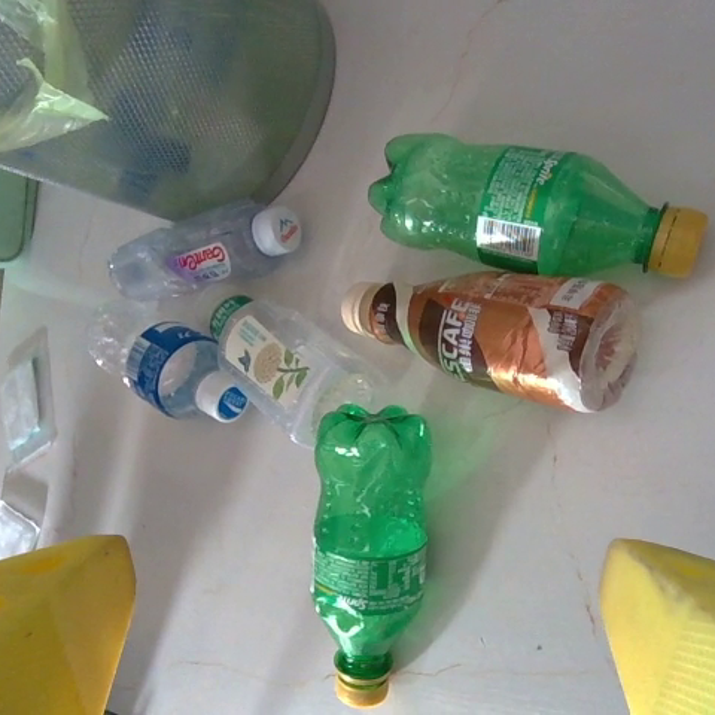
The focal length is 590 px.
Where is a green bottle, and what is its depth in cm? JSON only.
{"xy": [522, 209], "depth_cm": 26.6}
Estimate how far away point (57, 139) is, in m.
0.34
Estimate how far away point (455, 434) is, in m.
0.33
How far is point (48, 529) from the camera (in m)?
0.57
